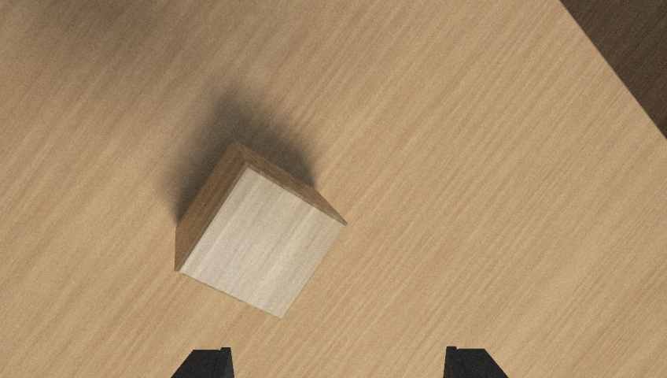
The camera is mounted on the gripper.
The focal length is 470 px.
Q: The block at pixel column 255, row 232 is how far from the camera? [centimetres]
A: About 16.9 centimetres
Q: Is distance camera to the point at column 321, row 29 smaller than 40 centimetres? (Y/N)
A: Y
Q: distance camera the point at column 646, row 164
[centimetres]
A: About 28.1 centimetres
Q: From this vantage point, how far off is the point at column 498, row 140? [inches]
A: About 9.6 inches
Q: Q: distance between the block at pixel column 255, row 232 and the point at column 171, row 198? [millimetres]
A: About 55 millimetres
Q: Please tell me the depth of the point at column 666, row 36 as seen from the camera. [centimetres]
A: About 135.8 centimetres
